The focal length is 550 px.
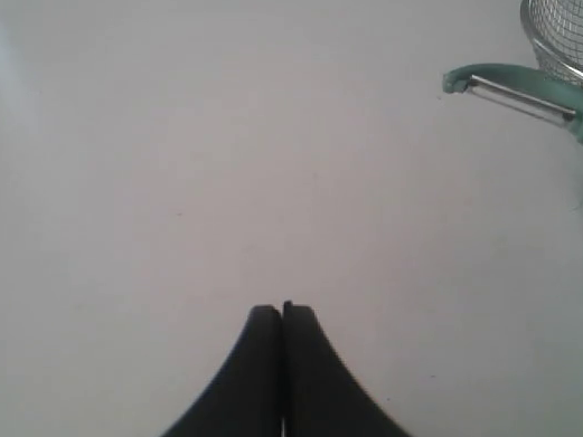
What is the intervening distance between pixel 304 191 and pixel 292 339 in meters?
0.237

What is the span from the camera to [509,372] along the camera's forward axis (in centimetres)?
24.6

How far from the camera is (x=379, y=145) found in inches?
14.37

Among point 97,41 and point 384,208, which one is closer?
point 384,208

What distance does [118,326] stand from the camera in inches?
10.60

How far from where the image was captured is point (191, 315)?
0.272 meters

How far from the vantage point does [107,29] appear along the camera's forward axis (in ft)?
1.671

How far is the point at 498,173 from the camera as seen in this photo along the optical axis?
0.339 m

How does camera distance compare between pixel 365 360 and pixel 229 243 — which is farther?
pixel 229 243

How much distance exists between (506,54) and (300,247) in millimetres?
262

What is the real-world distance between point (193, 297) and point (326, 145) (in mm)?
144

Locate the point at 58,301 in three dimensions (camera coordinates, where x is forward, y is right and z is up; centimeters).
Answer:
(28.2, -11.9, -4.2)

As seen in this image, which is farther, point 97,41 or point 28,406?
point 97,41

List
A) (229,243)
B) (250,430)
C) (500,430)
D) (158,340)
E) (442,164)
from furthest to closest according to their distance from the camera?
(442,164) → (229,243) → (158,340) → (500,430) → (250,430)

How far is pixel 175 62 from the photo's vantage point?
18.10 inches

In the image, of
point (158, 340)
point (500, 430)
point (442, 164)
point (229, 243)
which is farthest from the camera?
point (442, 164)

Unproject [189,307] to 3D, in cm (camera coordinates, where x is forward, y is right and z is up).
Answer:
(27.6, -5.1, -4.5)

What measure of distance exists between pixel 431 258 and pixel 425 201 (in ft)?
0.146

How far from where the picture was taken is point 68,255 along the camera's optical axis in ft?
0.998

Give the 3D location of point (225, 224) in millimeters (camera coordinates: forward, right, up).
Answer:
(318, -38, -3)

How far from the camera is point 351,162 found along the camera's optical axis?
0.354m

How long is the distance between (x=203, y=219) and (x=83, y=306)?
3.19 inches

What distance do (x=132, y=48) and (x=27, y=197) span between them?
196 mm
